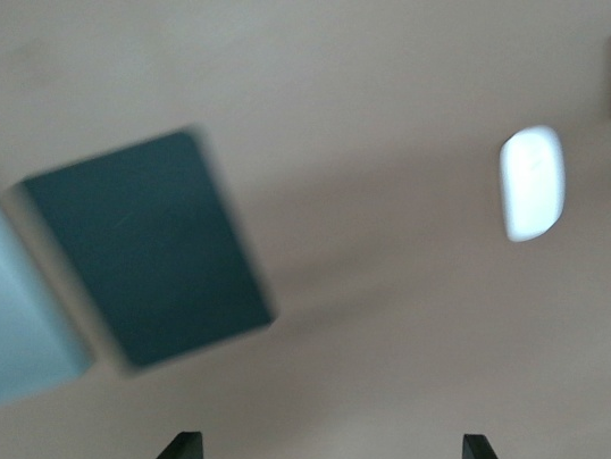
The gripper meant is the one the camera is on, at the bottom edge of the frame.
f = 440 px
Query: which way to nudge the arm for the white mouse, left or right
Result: right
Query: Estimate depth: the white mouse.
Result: 46.3 cm
